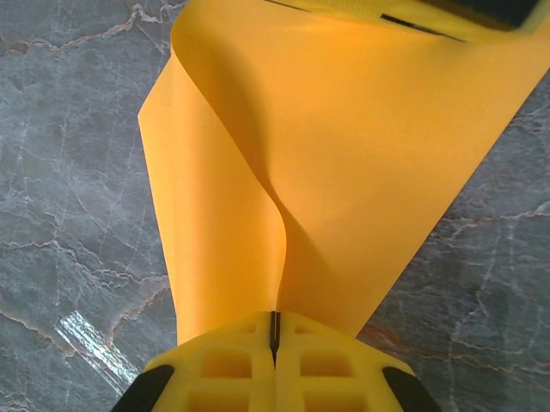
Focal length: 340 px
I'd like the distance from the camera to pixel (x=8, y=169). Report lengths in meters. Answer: 0.14 m.
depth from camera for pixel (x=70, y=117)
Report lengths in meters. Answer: 0.13 m.
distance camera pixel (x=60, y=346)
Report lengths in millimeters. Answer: 128 mm.
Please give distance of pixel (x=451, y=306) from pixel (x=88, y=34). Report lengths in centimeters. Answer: 15 cm.
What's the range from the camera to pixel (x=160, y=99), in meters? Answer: 0.11 m.
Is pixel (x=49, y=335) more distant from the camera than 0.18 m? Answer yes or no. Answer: No.
